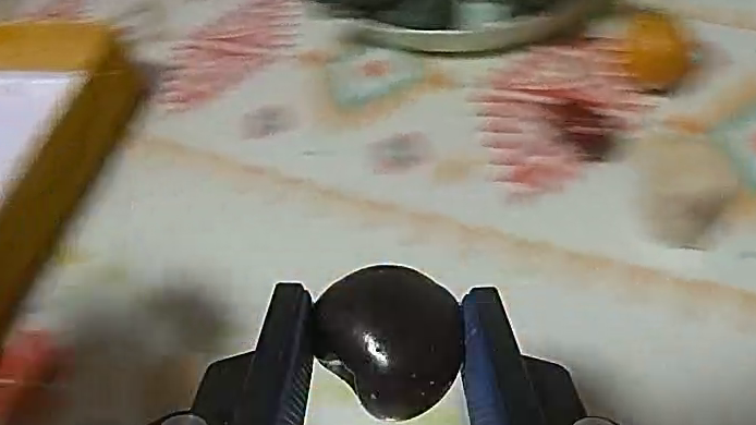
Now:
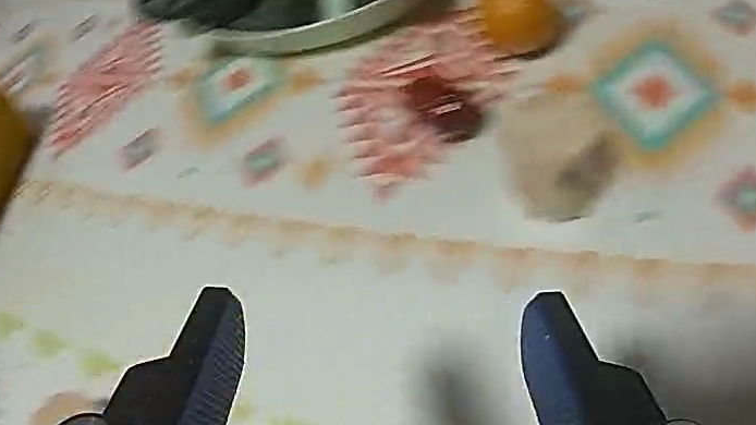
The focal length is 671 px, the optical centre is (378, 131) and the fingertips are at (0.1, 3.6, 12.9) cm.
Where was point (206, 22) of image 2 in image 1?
[354, 9]
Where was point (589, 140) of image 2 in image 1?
[719, 180]
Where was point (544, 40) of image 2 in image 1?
[672, 80]
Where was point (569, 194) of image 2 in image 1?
[688, 226]
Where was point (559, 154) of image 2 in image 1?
[692, 189]
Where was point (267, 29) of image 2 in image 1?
[414, 27]
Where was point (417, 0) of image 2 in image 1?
[562, 24]
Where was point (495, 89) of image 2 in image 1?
[625, 119]
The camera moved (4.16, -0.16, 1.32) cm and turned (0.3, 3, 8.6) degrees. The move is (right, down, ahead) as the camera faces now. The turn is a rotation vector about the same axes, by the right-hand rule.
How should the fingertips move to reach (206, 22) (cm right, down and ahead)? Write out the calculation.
In image 1: (354, 9)
Lens distortion: small
With the camera's turn undone = (354, 9) rotated by (-0.3, -3, -8.6) degrees = (301, 20)
Shift in x = 301 - 206 = 95 px
Pixels from centre = 301 - 378 = -77 px
Depth = (focal length * move right - pixels from centre * move ahead) / shift = (671 * 4.16 - (-77) * 1.32) / 95 = (2791.36 - (-101.64)) / 95 = 2893 / 95 = 30.5 cm
Right of the camera ≈ -8.1 cm
Down from the camera ≈ -5.1 cm
From the fingertips = (right, down, depth) - fingertips = (-8.1, -5.1, 30.5) - (0.1, 3.6, 12.9) = (-8.2, -8.7, 17.6) cm
Between the fingers? no
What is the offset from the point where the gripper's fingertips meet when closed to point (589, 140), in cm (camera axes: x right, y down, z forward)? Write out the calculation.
In image 1: (719, 180)
Lens distortion: too large to triangulate
Depth by eye ≈ 20.1 cm
Right of the camera ≈ 6.5 cm
Down from the camera ≈ 0.3 cm
From the fingertips = (right, down, depth) - fingertips = (6.5, 0.3, 20.1) - (0.1, 3.6, 12.9) = (6.4, -3.3, 7.2) cm
Between the fingers? no
